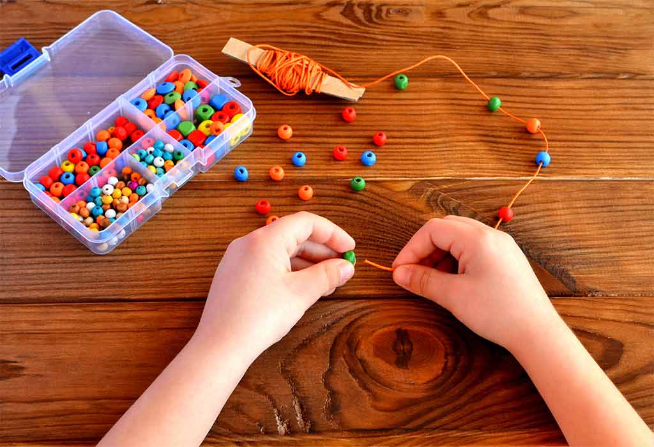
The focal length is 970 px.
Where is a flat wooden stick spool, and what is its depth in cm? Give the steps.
Pixel: (326, 87)
Endpoints: (225, 44), (361, 96)
Span in the image = √((361 − 225)² + (96 − 44)²) = 146 px
Real span ≈ 10.0 cm
Depth = focal length × real span / span in the image = 970 × 10.0 / 146 = 66.4 cm
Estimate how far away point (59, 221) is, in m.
0.610
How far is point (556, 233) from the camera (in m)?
0.621
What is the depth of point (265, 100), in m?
0.663
